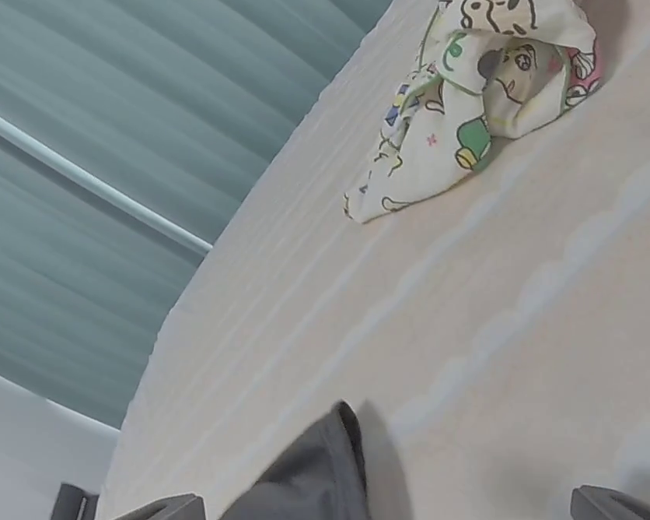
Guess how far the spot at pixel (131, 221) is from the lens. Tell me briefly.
Looks like 1.68 metres.
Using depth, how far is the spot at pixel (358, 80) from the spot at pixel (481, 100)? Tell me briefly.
Roughly 0.62 metres in a straight line.
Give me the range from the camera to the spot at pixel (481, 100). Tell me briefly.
Depth: 0.20 metres.
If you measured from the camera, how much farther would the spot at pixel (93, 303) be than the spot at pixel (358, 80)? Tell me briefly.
Roughly 1.12 metres.
